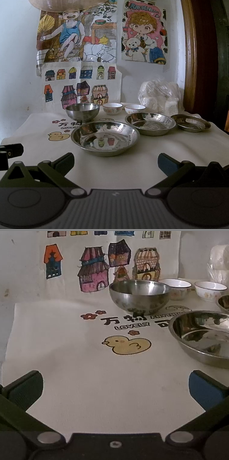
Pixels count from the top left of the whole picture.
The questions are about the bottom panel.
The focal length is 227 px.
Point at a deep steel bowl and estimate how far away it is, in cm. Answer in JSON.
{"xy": [139, 296], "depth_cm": 39.9}
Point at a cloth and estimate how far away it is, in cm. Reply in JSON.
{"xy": [68, 351], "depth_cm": 31.6}
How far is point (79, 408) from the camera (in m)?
0.214
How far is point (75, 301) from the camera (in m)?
0.518
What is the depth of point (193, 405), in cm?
21.5
